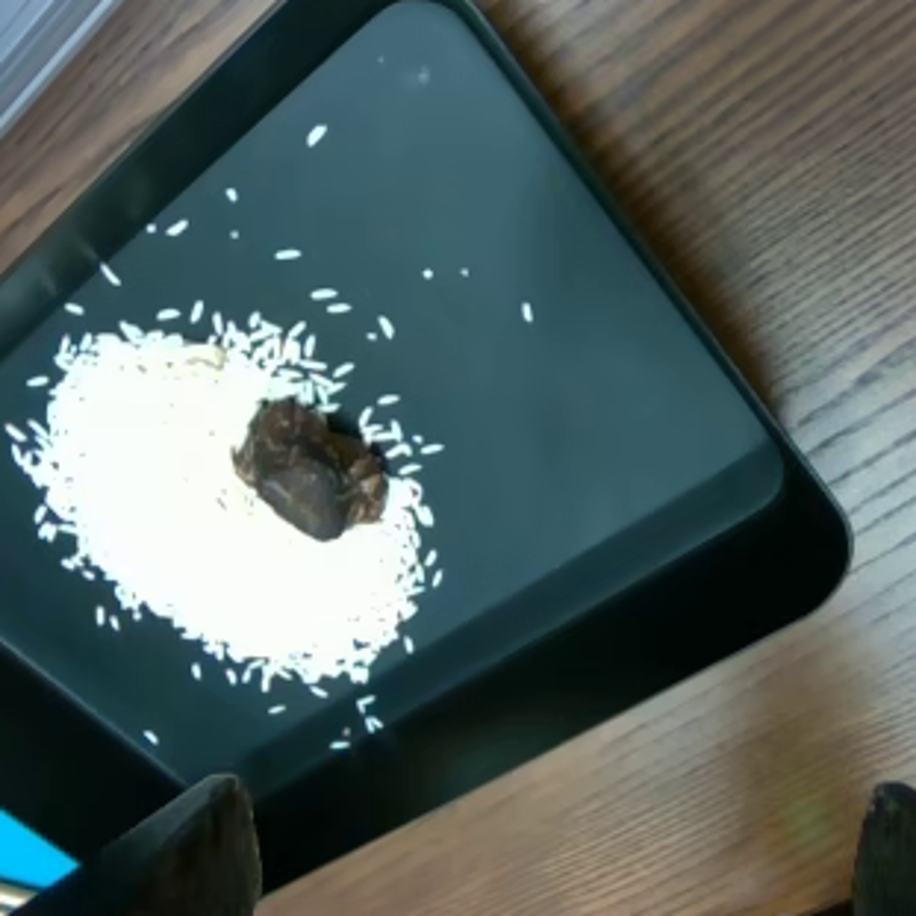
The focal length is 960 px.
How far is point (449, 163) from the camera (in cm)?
23.4
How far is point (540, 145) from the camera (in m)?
0.23
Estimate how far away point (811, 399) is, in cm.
26.4
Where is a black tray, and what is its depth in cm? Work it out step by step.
Position in the image: (628, 590)
Edges: (38, 243), (537, 752)
Size in pixels = sqrt((537 - 38)**2 + (752 - 243)**2) = 713 px
Real size ~ 20.0 cm
Depth = focal length * real size / size in pixels = 960 * 20.0 / 713 = 26.9 cm
